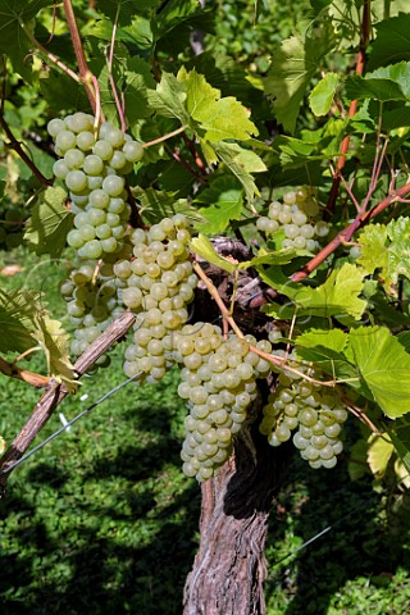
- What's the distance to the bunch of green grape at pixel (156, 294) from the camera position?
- 1.159 m
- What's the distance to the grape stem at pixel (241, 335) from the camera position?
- 1.182 m
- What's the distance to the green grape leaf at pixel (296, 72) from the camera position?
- 1.361 m
